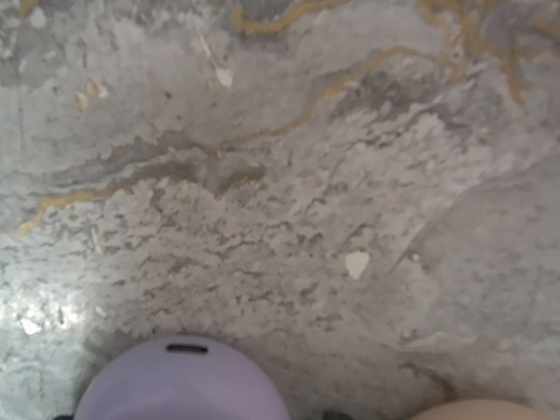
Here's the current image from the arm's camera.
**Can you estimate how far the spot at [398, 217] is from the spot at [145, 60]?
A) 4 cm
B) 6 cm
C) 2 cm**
B

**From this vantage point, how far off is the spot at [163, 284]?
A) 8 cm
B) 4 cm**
A

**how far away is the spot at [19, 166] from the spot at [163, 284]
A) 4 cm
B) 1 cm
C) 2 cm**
A

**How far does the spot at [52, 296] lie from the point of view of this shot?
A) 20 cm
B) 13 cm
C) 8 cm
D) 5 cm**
C

